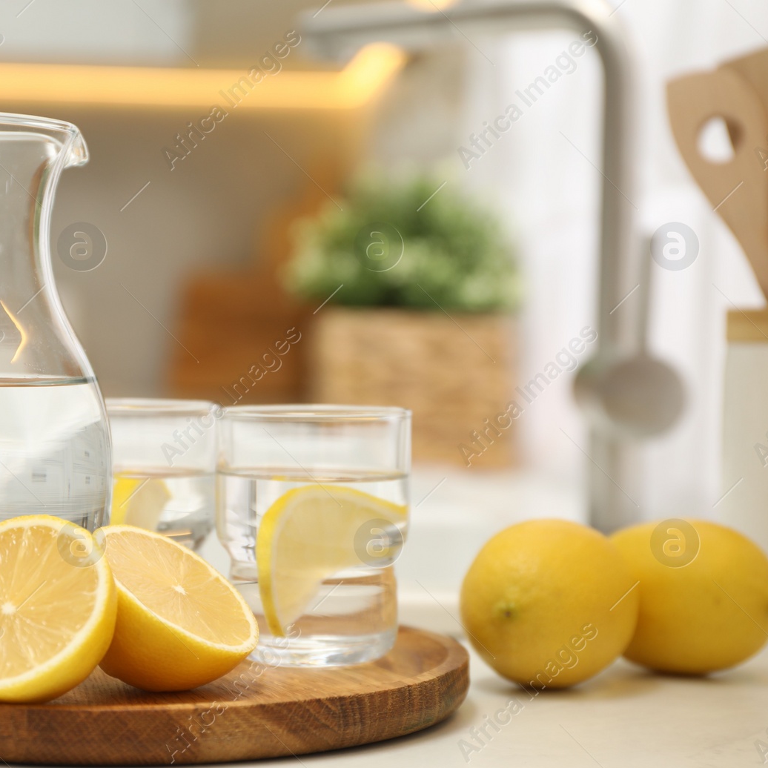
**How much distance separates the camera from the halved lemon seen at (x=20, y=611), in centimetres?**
59.1 cm.

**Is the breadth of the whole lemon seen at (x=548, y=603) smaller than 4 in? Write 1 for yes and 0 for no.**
1

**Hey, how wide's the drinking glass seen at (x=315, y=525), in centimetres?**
7.1 cm.

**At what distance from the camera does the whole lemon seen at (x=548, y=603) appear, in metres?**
0.661 m.

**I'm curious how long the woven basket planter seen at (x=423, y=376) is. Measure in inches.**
7.9 in.

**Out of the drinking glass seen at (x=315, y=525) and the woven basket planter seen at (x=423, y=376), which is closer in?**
The drinking glass.

